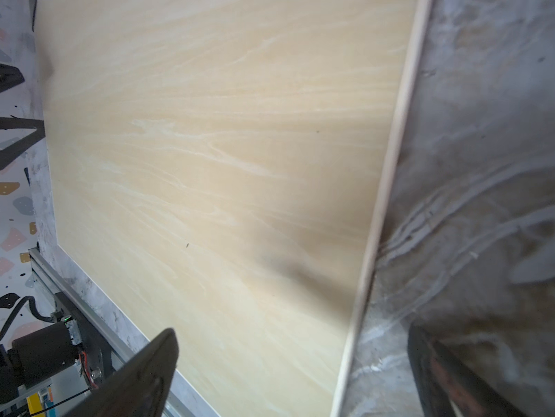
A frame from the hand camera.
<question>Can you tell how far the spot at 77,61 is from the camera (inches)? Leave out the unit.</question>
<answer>9.8</answer>
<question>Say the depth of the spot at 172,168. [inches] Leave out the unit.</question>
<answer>6.8</answer>
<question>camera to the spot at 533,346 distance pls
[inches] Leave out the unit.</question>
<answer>2.8</answer>
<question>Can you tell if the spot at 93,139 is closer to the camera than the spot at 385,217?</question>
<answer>No.</answer>
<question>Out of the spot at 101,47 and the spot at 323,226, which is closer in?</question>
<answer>spot at 323,226</answer>
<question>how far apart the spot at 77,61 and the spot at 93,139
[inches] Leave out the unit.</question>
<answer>2.9</answer>
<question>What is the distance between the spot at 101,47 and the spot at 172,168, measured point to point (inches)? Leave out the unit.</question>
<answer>5.3</answer>
